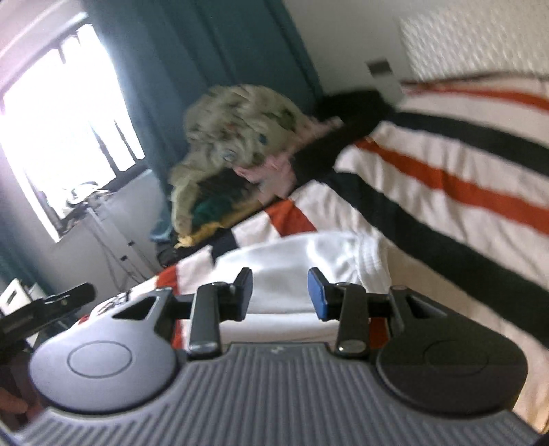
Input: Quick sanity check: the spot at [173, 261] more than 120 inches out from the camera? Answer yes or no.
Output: No
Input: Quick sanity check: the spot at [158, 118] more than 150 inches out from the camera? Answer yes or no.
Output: No
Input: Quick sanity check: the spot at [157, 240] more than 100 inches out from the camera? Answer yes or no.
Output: No
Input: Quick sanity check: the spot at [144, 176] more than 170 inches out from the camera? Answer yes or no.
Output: No
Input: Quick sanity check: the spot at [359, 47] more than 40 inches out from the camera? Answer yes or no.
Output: Yes
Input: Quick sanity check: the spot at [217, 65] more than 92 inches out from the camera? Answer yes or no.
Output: No
